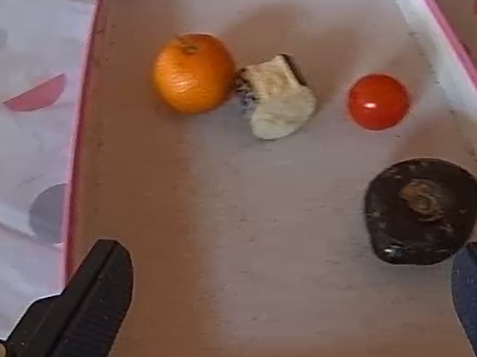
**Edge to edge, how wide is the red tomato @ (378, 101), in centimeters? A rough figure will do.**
3

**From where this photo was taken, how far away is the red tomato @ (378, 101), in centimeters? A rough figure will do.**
24

